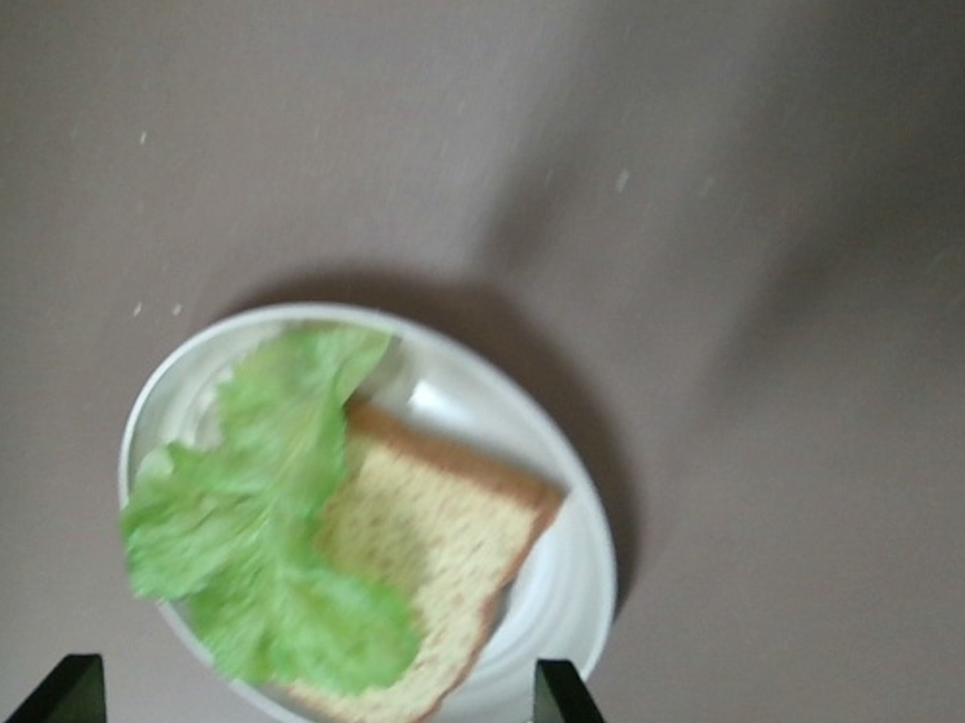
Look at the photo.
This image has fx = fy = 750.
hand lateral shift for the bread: Right by 31 mm.
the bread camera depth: 268 mm.
